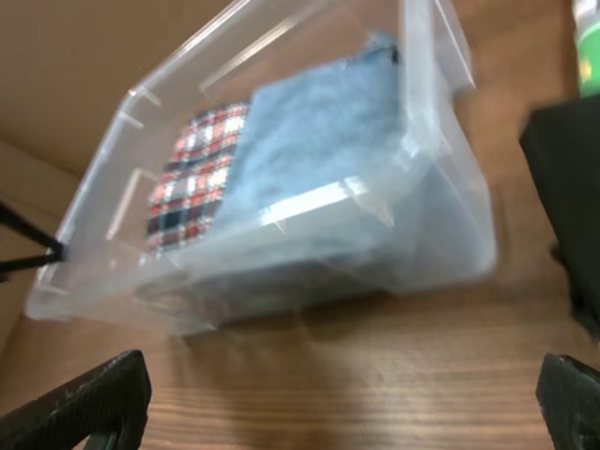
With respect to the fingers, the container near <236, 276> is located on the left.
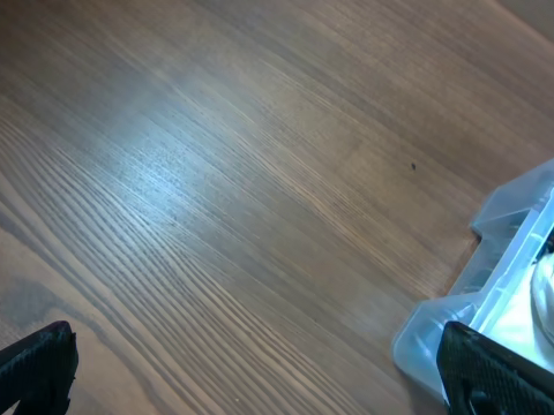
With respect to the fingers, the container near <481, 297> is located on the right.
